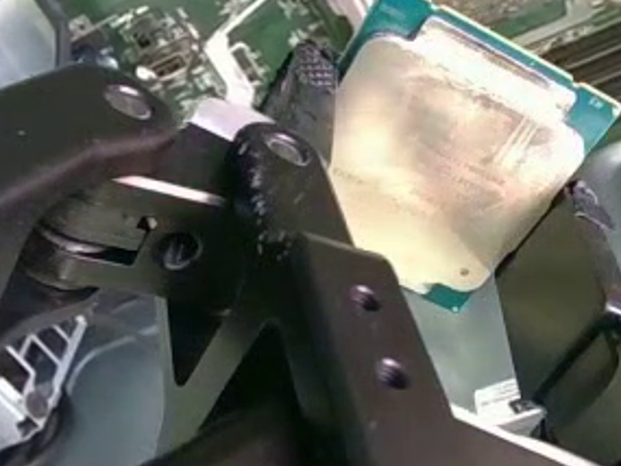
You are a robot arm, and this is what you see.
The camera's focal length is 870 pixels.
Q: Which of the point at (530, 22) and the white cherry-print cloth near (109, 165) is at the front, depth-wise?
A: can't see any white cherry-print cloth
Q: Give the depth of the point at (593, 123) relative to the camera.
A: 14.4 cm
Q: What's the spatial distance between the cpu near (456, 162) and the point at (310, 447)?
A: 7.8 cm
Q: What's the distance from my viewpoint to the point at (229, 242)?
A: 11.1 cm
